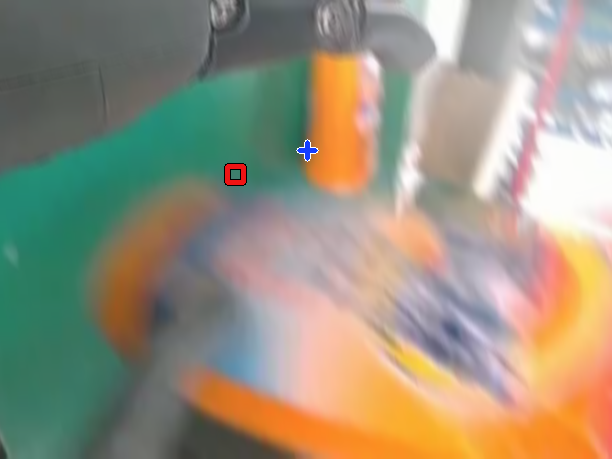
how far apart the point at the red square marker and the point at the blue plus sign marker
It's about 0.13 m.
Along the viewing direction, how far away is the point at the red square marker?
It's roughly 0.51 m from the lens.
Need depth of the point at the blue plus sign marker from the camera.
0.62 m or so.
